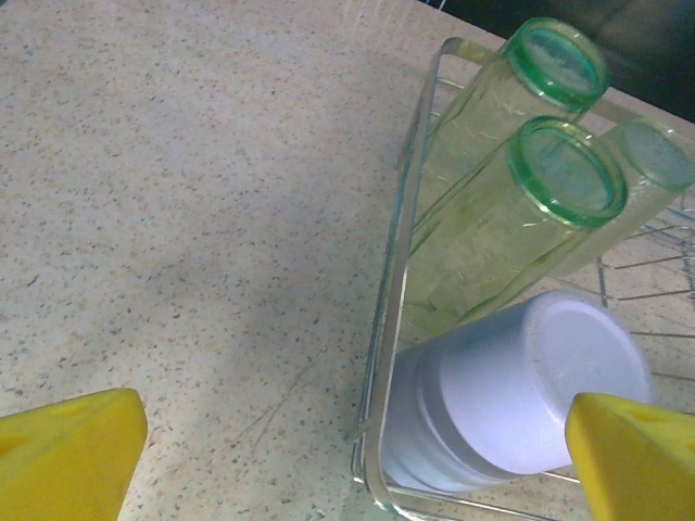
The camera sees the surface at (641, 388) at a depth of 15.7 centimeters.
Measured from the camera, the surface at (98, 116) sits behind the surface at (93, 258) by 4.7 centimeters.
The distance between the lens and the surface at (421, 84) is 45.1 centimeters.
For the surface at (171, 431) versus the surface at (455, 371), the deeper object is the surface at (171, 431).
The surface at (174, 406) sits 24.8 centimeters from the camera.
